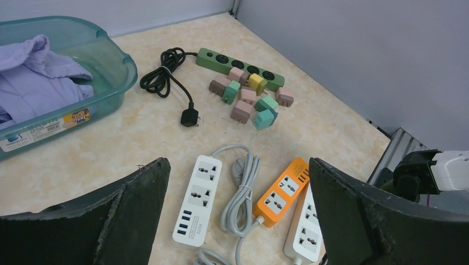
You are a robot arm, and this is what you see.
> When passing the yellow plug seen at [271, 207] over to the socket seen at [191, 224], does the object travel rightward in the photo?
no
> Looking at the front of a transparency of this image, is the socket on the left or right of the yellow plug?
left
